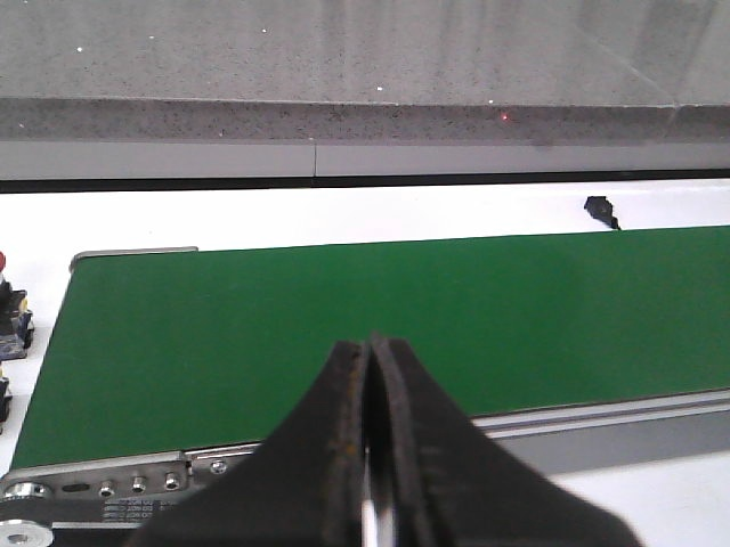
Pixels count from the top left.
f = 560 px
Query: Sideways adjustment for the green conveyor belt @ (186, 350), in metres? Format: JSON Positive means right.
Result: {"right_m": -0.099}
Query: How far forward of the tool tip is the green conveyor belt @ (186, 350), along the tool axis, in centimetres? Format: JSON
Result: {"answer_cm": 18.5}
